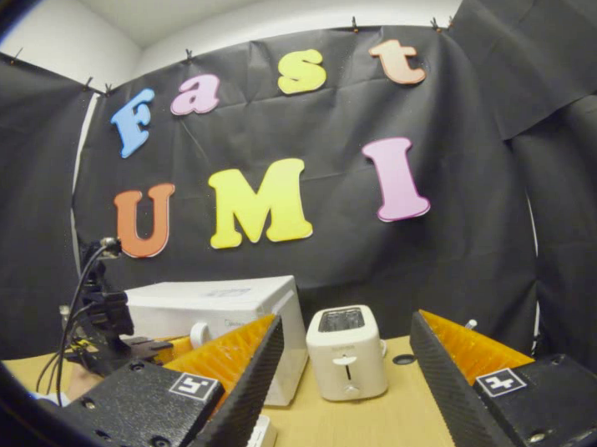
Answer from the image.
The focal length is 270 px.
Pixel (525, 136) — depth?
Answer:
About 57.8 cm from the camera.
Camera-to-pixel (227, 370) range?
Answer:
It's about 9.4 cm away.
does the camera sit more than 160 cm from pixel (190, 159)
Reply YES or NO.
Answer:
NO.
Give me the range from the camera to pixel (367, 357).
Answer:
Estimated at 38.3 cm.
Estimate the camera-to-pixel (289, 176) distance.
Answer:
Around 88.4 cm.
